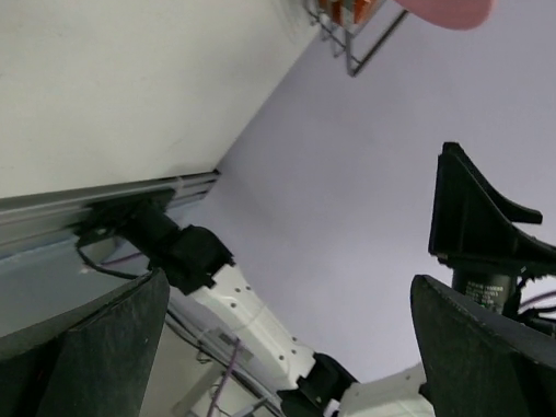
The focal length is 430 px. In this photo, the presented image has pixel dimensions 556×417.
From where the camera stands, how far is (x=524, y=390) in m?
0.069

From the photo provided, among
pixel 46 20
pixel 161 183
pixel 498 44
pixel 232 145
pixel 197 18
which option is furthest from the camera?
pixel 232 145

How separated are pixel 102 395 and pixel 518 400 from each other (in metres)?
0.092

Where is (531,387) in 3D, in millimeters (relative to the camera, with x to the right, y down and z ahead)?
(42, 30, 66)

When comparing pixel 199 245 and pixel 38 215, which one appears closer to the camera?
pixel 38 215

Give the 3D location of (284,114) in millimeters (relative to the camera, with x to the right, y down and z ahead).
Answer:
(13, -180, 833)

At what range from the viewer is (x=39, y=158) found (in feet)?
1.222

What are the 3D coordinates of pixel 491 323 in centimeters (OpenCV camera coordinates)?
(4.9, 2.6, 9.3)

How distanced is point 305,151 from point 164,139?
34.4cm

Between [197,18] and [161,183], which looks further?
[161,183]

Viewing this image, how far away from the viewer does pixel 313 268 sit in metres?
0.880

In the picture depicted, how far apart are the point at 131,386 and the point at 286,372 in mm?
493

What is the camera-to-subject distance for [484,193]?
1.070 feet

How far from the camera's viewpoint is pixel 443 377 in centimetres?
11.0

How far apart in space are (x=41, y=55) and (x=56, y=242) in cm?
26.8

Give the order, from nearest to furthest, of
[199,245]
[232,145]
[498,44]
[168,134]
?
[168,134] < [199,245] < [498,44] < [232,145]

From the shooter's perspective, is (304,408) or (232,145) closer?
(304,408)

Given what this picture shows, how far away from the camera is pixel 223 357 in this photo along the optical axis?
91.5 centimetres

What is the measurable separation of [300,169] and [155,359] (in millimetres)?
646

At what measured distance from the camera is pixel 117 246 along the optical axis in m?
0.665

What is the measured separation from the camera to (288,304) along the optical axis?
909mm

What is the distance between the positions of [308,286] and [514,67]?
1.851ft

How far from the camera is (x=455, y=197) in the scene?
1.094 ft
